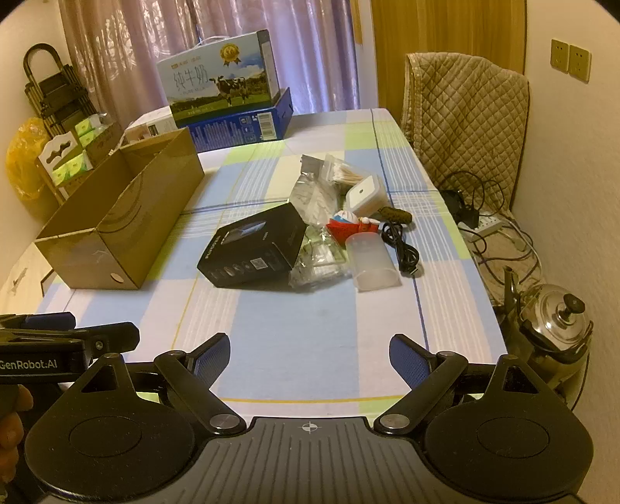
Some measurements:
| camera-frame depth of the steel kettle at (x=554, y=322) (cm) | 42.0 |
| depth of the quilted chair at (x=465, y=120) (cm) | 70.3 |
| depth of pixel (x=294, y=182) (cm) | 54.5 |
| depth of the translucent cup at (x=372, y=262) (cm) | 35.4 |
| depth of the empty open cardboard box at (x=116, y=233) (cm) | 35.1 |
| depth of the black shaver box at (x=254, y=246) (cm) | 32.7 |
